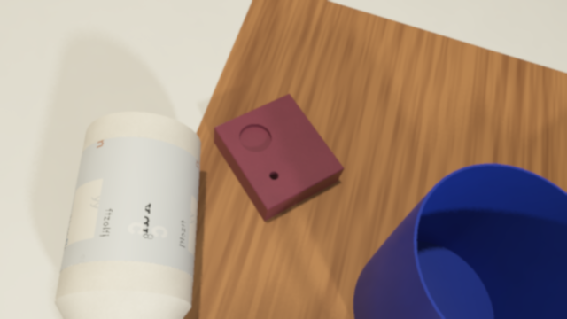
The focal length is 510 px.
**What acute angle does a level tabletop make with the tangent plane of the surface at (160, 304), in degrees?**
52 deg

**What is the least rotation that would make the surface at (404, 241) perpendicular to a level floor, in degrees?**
0 deg

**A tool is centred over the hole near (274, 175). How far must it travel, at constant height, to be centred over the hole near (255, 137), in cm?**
2.8 cm

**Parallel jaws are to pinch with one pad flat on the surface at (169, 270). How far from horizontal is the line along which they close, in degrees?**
47 deg

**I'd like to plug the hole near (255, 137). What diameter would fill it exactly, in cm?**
2.0 cm

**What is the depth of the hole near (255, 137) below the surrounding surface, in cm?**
0.4 cm

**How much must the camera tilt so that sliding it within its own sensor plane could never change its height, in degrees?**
29 deg

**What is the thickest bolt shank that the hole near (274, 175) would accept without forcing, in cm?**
0.6 cm

